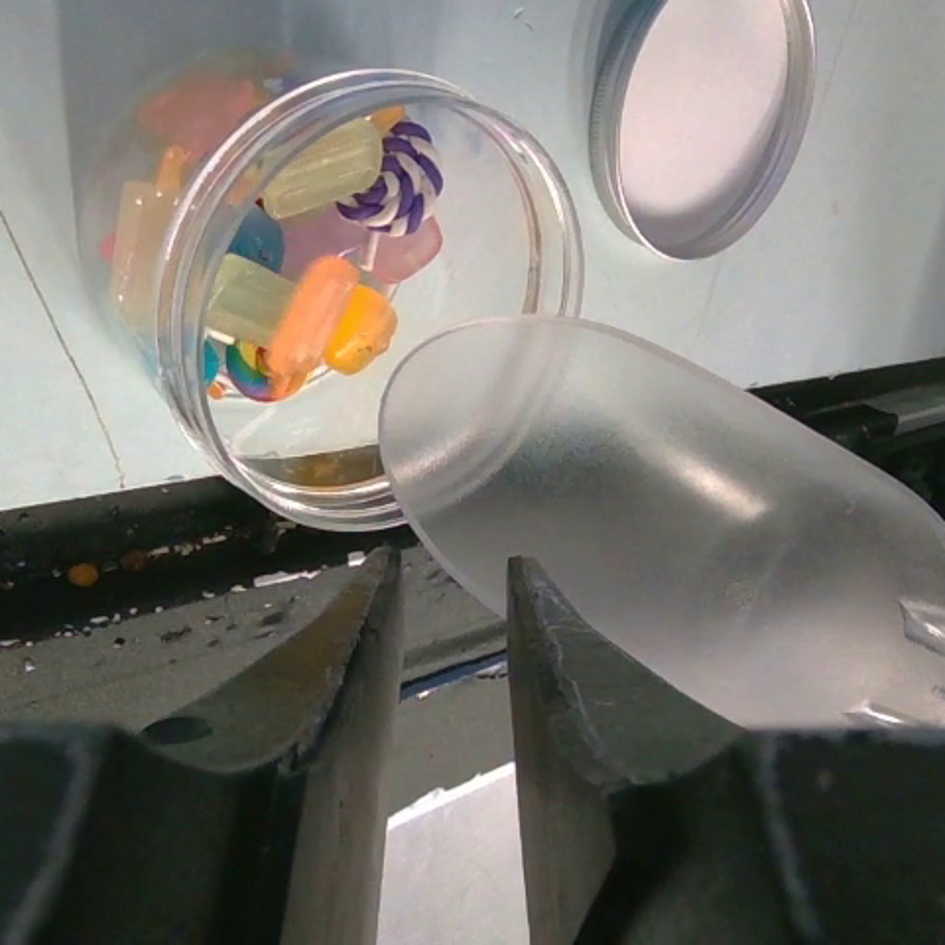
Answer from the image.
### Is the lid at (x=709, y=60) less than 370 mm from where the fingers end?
yes

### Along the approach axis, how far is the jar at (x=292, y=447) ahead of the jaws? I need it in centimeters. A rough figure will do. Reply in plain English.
The forward offset of the jar at (x=292, y=447) from the gripper's fingertips along the gripper's axis is 7 cm.

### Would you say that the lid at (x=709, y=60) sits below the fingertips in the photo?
No.

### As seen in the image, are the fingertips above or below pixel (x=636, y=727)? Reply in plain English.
In the image, the fingertips are above pixel (x=636, y=727).

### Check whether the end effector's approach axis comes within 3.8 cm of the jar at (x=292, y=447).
no

